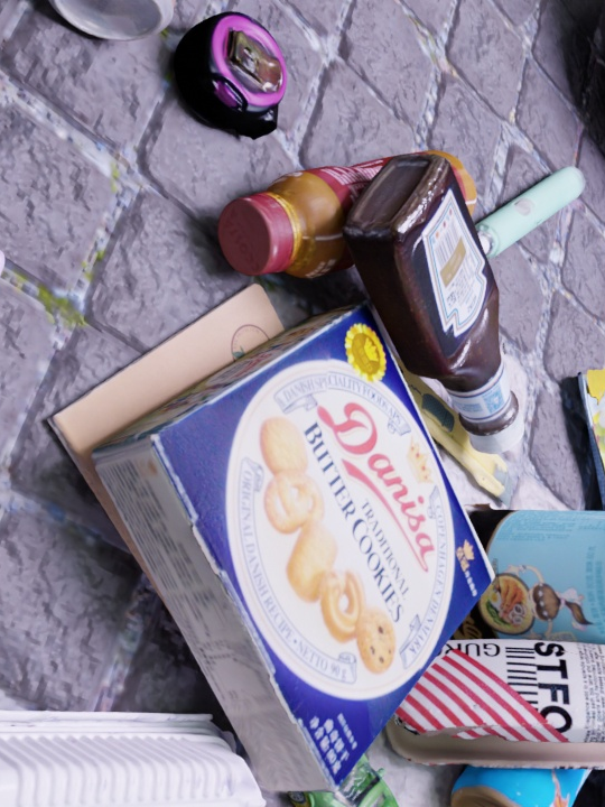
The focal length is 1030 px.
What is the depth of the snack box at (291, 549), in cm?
51.3
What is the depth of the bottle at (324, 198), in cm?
58.2
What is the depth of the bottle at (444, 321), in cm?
58.8
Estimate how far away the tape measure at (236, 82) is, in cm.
54.1
